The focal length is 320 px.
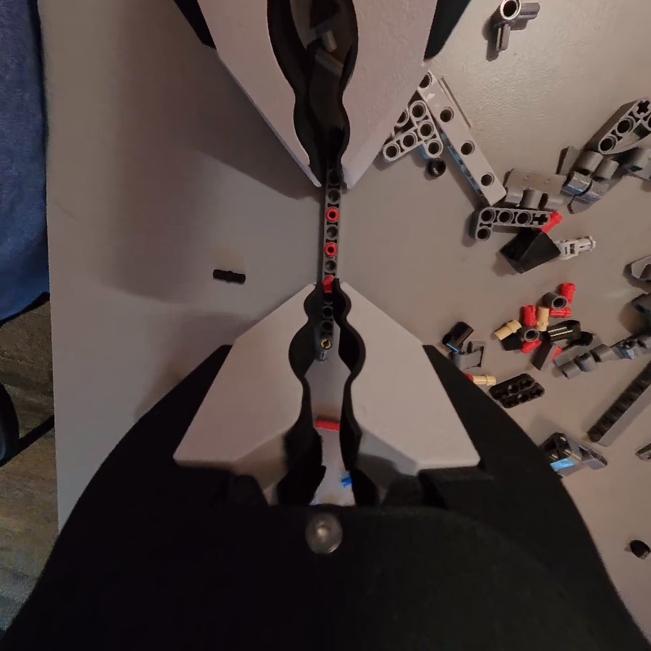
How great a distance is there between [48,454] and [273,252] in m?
1.63

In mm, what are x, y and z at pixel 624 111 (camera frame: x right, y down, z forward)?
(121, -87, 123)

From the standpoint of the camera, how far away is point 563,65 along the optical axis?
12.4 centimetres

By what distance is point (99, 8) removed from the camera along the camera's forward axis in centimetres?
12.8

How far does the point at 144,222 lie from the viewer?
160mm

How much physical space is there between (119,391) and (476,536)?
21.4 centimetres

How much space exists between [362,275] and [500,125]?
3.47 inches

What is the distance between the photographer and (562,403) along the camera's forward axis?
181 mm

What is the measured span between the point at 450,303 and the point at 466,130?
0.08m

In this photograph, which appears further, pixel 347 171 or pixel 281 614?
pixel 347 171

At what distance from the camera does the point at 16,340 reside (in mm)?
1080

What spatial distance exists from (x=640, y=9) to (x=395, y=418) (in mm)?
182

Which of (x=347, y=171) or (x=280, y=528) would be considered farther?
(x=347, y=171)

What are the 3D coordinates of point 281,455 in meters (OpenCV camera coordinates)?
(-0.010, 0.028, 0.070)

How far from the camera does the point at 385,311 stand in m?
0.17

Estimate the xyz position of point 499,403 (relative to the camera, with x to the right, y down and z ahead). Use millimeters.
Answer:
(101, 45, 183)

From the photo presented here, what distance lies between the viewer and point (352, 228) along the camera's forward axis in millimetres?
154

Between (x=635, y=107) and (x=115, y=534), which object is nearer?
(x=115, y=534)

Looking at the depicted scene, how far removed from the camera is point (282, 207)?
15.2 cm

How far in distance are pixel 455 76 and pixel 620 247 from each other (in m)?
0.11

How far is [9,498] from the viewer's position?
54.09 inches
